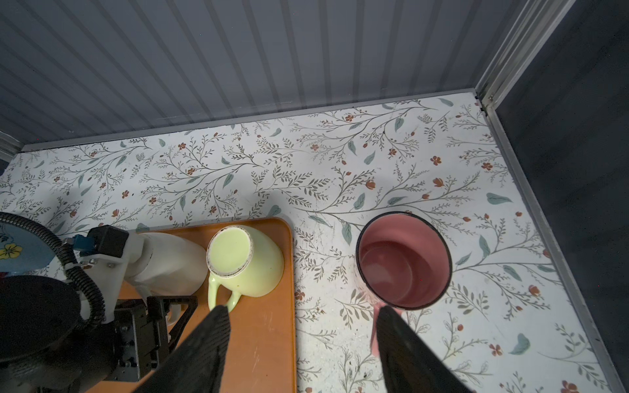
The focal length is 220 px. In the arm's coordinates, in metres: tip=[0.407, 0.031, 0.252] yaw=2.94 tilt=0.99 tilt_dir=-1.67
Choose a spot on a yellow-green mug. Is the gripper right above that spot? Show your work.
Yellow-green mug: at (244, 262)
Where the gripper would land: (332, 324)
Gap right in the picture ≈ -0.090 m
Gap up in the picture ≈ 0.055 m
Picture right, in the arm's axes = (cos(yaw), sin(yaw)) = (cos(2.94), sin(2.94)) = (-0.980, 0.200)
Picture up, in the arm's axes = (-sin(yaw), cos(yaw)) = (-0.200, -0.980)
Move = gap right * picture right + gap up * picture up = -0.090 * (-0.980, 0.200) + 0.055 * (-0.200, -0.980) = (0.077, -0.072) m
Target = tip + move = (0.407, 0.031) + (0.077, -0.072) = (0.484, -0.041) m
Distance to move = sqrt(0.077^2 + (-0.072)^2) = 0.105 m
Lined up (within 0.02 m)? 0.105 >= 0.02, so no
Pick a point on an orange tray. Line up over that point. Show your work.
Orange tray: at (265, 339)
Where the gripper would land: (332, 324)
Gap right in the picture ≈ -0.092 m
Gap up in the picture ≈ -0.018 m
Picture right, in the arm's axes = (cos(yaw), sin(yaw)) = (cos(2.94), sin(2.94)) = (-0.980, 0.200)
Picture up, in the arm's axes = (-sin(yaw), cos(yaw)) = (-0.200, -0.980)
Move = gap right * picture right + gap up * picture up = -0.092 * (-0.980, 0.200) + (-0.018) * (-0.200, -0.980) = (0.094, -0.001) m
Target = tip + move = (0.407, 0.031) + (0.094, -0.001) = (0.501, 0.030) m
Distance to move = sqrt(0.094^2 + (-0.001)^2) = 0.094 m
Lined up before moving (within 0.02 m)? 0.094 >= 0.02, so no
